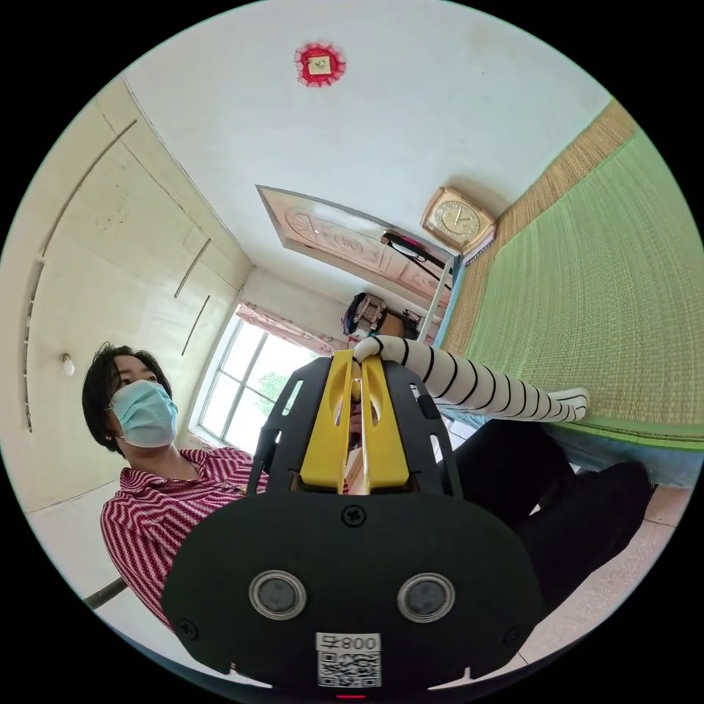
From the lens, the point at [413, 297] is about 189 cm away.
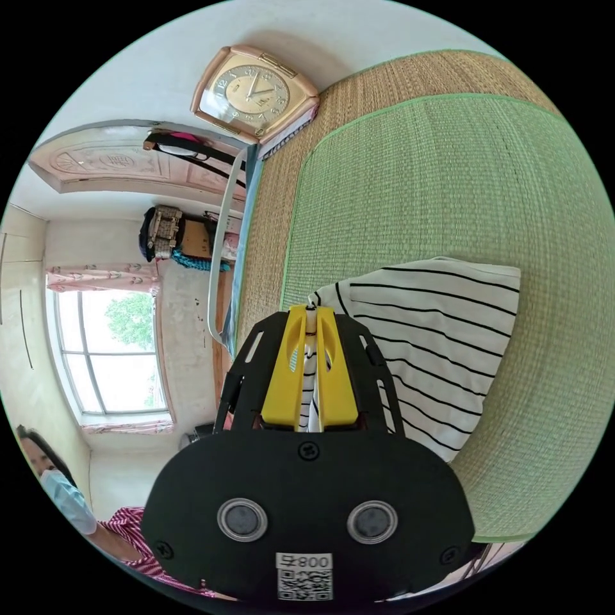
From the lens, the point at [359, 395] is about 7 cm away.
